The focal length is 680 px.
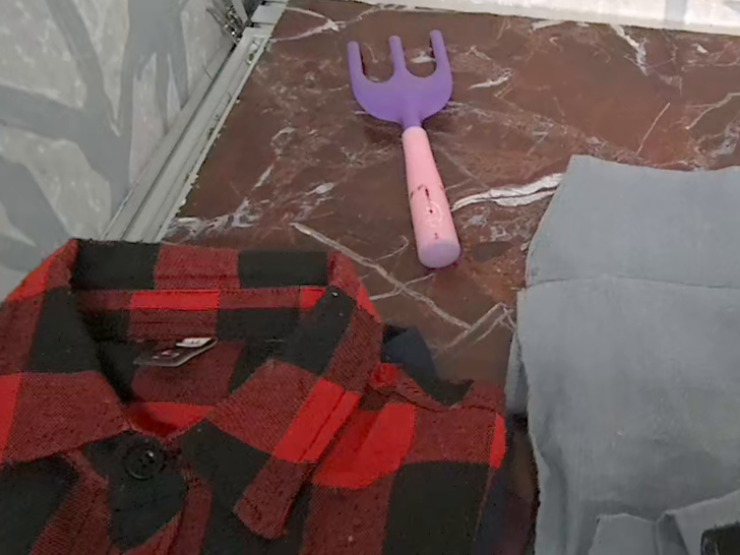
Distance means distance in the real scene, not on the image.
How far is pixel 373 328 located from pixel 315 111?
249mm

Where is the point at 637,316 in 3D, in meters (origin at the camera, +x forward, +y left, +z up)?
(0.372, -0.153, -0.022)

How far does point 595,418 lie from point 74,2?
0.432 meters

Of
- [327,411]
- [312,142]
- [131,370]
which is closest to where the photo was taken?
[327,411]

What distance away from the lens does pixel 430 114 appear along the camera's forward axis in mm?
502

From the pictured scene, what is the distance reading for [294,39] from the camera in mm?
597

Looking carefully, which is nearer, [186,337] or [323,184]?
[186,337]

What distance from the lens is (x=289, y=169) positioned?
513 millimetres

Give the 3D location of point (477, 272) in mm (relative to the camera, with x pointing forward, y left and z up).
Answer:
(434, -69, 3)

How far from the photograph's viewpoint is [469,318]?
1.372ft

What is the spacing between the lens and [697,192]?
1.403 feet

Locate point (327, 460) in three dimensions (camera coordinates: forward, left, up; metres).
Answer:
(0.306, 0.014, -0.072)

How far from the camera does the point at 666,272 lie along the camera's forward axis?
0.398 metres

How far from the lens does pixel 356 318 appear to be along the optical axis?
332 millimetres

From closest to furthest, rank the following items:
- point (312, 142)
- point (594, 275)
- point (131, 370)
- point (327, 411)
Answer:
point (327, 411) < point (131, 370) < point (594, 275) < point (312, 142)

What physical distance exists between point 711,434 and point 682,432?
0.015 meters

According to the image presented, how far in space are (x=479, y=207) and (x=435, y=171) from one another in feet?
0.120

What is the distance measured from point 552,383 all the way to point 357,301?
0.111 meters

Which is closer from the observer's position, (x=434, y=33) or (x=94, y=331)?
(x=94, y=331)

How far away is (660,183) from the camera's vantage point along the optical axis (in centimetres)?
44.0

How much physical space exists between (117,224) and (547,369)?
35.0 centimetres

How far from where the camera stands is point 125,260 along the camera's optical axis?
37.4cm

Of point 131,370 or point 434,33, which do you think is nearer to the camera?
point 131,370
